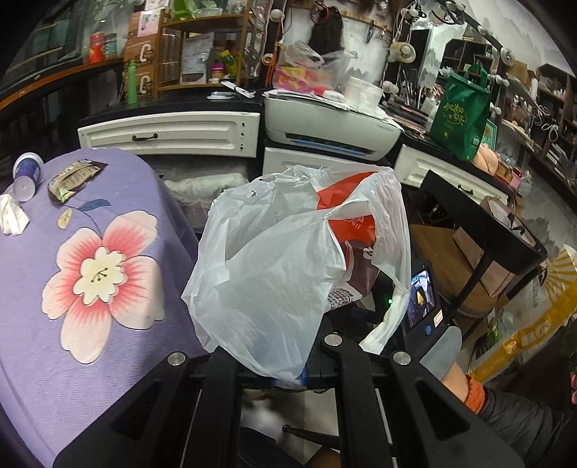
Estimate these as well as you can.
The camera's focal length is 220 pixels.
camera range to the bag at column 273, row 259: 81mm.
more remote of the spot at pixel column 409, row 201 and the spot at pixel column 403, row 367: The spot at pixel column 409, row 201.
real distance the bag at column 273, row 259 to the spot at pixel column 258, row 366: 40mm.
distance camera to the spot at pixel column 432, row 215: 1085mm.
